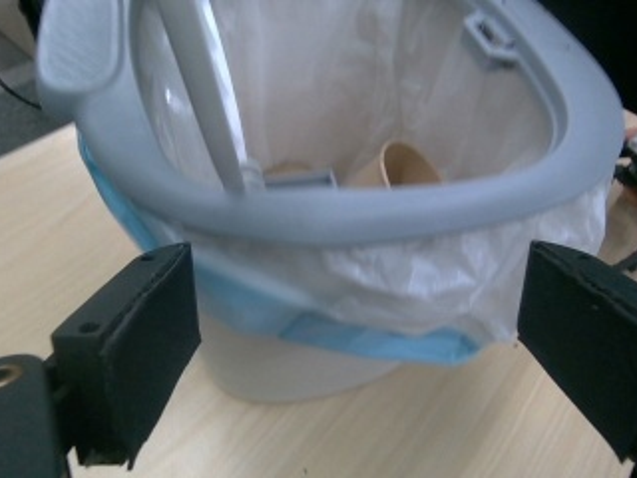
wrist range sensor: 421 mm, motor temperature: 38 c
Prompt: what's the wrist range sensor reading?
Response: 421 mm

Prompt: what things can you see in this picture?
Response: a grey-rimmed bin with a white plastic liner and a blue band, some brown and grey items inside it, a light wood surface, and black gripper fingers.

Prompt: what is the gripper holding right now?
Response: it doesn't look like it's holding anything, its black fingers are wide open.

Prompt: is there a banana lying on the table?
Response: no, there's no banana in view.

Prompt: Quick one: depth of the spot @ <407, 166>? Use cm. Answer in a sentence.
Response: The z-distance from the camera to the spot @ <407, 166> is 30.2 centimeters.

